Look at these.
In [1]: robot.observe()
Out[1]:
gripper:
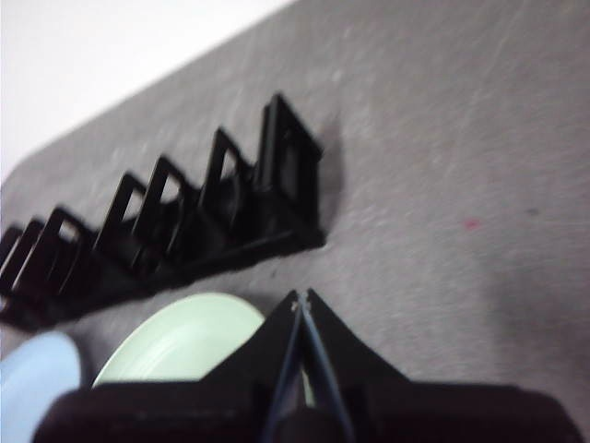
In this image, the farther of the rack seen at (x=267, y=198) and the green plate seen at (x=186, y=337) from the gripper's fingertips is the green plate.
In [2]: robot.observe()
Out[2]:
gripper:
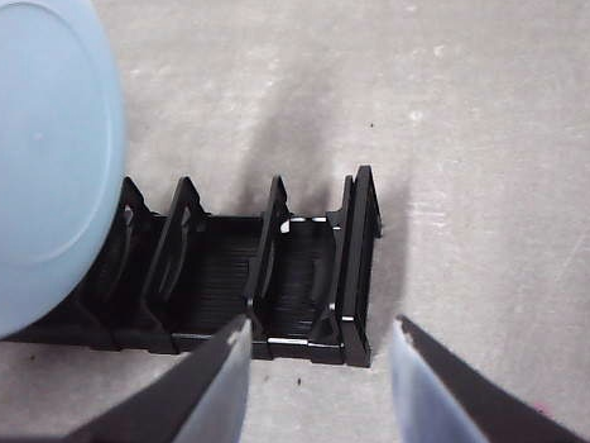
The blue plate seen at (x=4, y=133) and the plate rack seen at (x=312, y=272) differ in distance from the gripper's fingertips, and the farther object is the plate rack.
